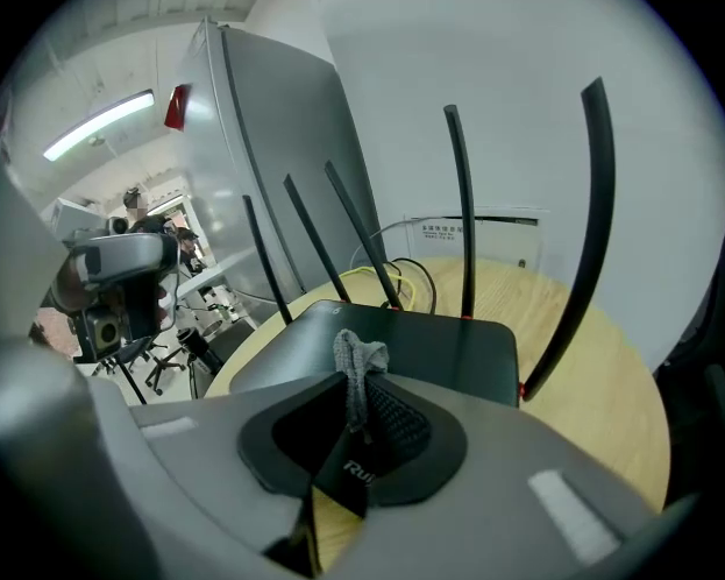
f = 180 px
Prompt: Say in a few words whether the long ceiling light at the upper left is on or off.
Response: It is on

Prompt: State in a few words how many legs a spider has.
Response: Eight legs

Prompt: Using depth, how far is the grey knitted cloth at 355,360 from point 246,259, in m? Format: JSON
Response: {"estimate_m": 0.481}

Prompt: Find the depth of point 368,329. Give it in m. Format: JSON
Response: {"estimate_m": 0.182}

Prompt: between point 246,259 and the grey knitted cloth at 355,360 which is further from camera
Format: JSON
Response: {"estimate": "point 246,259"}

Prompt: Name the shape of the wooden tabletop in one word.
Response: Round

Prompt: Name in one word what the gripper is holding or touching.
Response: Cloth

